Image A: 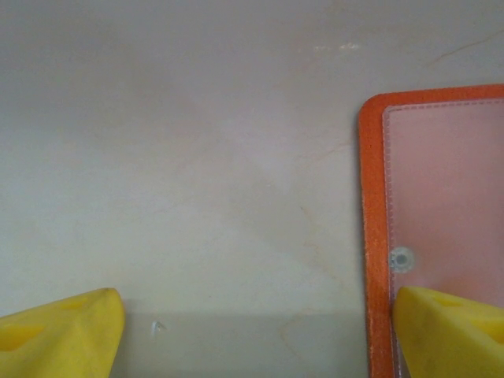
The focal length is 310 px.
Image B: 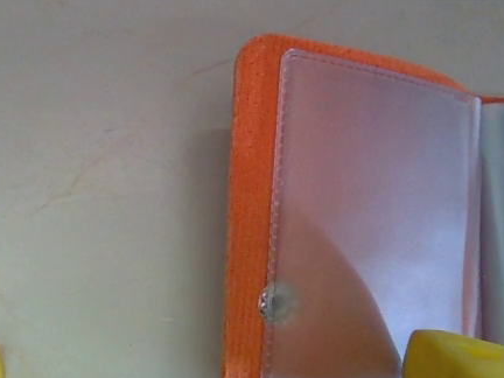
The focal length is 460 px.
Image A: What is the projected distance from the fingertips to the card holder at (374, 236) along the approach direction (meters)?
Around 0.012 metres forward.
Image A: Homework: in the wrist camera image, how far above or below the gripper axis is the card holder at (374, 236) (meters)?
You need 0.016 metres up.
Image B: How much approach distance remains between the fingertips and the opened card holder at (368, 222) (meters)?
I'd say 0.022 metres.
